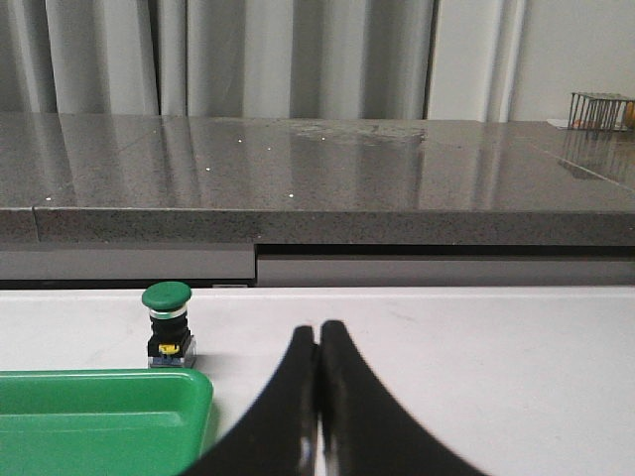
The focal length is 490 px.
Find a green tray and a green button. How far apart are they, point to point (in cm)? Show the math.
Green tray: pixel (69, 421), depth ≈ 36.7 cm
Green button: pixel (169, 295), depth ≈ 39.3 cm
Gap across the image ≈ 11.2 cm
Depth gap = 39.3 - 36.7 = 2.6 cm
Distance = √(gap across the image² + depth gap²) = √(11.2² + 2.6²) = 11.5 cm
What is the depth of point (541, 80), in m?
1.070
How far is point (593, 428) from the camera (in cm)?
37.5
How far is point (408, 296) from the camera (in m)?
0.555
